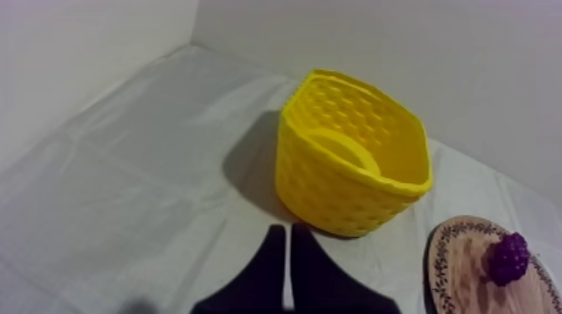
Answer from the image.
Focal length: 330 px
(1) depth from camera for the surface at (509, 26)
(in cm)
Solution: 49.7 cm, roughly.
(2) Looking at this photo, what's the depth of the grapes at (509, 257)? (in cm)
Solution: About 35.9 cm.
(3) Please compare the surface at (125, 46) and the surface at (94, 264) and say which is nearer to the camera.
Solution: The surface at (94, 264) is closest.
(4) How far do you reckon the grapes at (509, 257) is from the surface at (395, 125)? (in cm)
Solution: It's about 26.8 cm.
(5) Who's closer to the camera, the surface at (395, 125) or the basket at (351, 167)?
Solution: The basket at (351, 167) is nearer the lens.
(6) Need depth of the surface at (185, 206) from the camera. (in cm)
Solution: Estimated at 34.3 cm.
